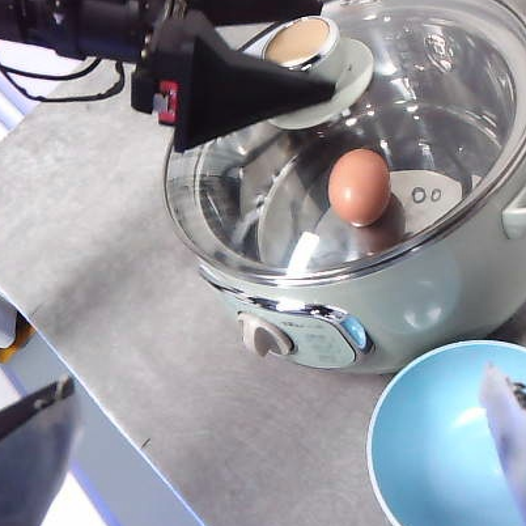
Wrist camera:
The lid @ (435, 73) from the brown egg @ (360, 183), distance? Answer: 89mm
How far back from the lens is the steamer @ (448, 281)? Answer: 311mm
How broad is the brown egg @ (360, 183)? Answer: 41mm
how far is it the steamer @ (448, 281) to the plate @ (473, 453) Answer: 110mm
